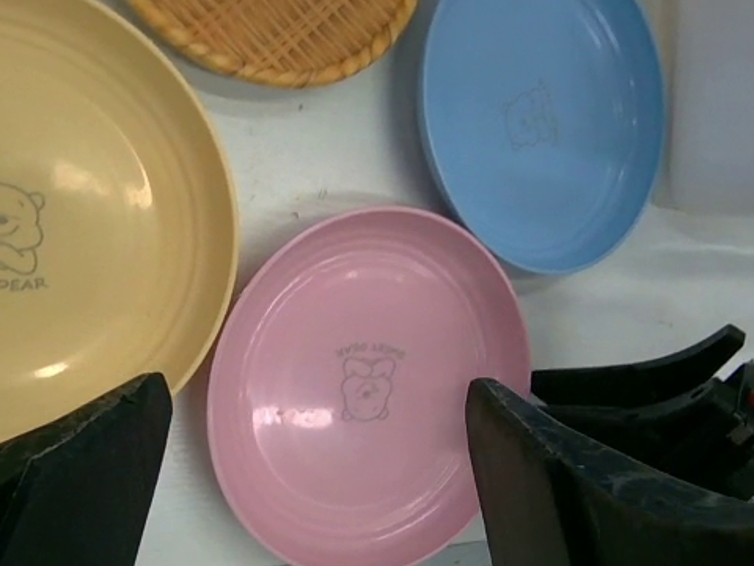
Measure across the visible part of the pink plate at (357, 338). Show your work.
Actual span ≈ 19.4 cm
Edges: (291, 563), (434, 215)
Span in the image = sqrt((434 - 291)^2 + (563 - 215)^2) = 376 px
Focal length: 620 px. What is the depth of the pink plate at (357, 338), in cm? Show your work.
Depth = focal length * actual span / span in the image = 620 * 19.4 / 376 = 32.0 cm
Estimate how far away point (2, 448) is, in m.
0.097
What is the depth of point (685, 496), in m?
0.076
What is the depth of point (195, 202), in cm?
29.1
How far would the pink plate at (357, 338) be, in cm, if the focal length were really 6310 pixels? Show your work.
Depth = focal length * actual span / span in the image = 6310 * 19.4 / 376 = 325.6 cm
